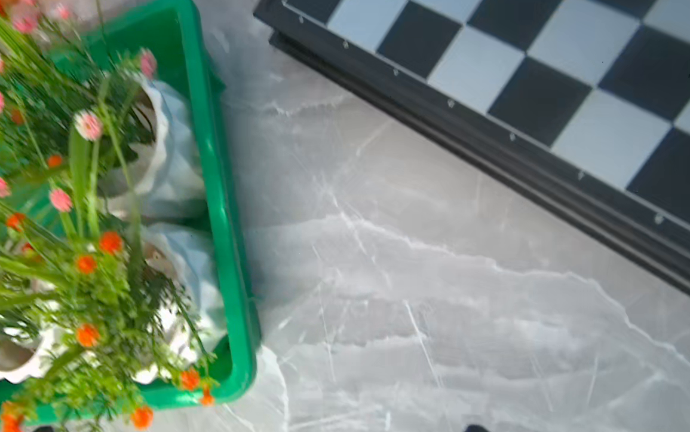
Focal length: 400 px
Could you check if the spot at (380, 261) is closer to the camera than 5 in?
no
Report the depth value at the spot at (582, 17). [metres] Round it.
Approximately 0.24 m.
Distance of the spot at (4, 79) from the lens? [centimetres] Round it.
That's 16 cm.
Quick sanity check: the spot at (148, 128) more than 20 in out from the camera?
no
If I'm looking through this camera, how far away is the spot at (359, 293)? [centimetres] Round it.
Looks like 28 cm.
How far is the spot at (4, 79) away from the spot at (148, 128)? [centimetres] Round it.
Close to 8 cm.
